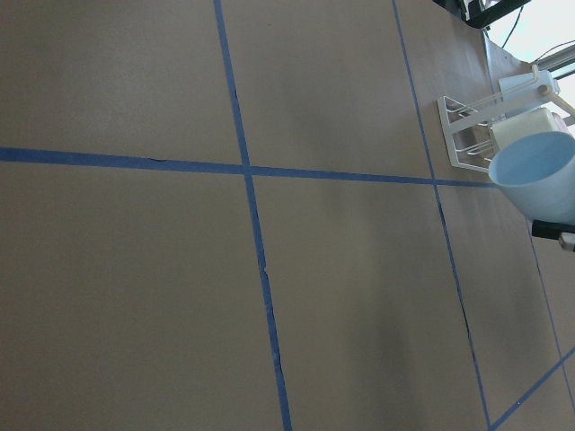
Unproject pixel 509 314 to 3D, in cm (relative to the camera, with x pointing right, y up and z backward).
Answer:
(41.5, -18.1, -78.0)

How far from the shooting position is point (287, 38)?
517 millimetres

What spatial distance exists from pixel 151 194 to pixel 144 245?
4.4 centimetres

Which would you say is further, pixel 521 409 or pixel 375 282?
pixel 521 409

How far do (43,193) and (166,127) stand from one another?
0.120 meters

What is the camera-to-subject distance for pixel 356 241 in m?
0.519

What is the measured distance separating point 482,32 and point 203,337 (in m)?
1.061

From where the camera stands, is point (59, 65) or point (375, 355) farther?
point (375, 355)

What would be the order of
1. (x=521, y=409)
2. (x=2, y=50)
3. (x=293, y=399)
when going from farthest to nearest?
(x=521, y=409) → (x=293, y=399) → (x=2, y=50)

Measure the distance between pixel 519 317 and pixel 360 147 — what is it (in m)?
0.514

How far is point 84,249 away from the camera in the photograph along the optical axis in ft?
0.995

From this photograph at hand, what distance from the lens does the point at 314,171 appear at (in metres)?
0.494

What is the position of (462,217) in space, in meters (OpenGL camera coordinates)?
(0.308, 0.000, -0.738)

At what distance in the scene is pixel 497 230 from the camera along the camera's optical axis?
832 mm

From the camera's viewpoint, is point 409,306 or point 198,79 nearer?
point 198,79

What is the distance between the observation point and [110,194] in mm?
325

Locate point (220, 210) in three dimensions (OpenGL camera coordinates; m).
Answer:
(-0.063, 0.007, -0.391)

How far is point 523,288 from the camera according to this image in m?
0.854

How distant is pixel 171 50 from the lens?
15.51 inches

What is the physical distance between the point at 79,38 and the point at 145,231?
0.165 meters

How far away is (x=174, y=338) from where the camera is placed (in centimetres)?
33.4

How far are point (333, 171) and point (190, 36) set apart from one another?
0.731 feet

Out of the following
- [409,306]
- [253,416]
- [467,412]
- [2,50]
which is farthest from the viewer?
[467,412]
